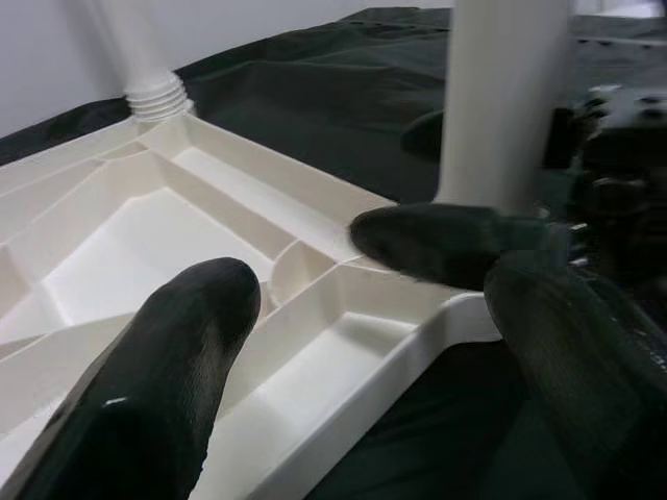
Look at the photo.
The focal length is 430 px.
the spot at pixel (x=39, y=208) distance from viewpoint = 264 mm.
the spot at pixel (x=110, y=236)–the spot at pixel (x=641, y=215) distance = 273 mm.
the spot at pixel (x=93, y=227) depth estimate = 268 mm.
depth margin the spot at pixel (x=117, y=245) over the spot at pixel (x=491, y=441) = 109 mm.
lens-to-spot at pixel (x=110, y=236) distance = 265 mm.
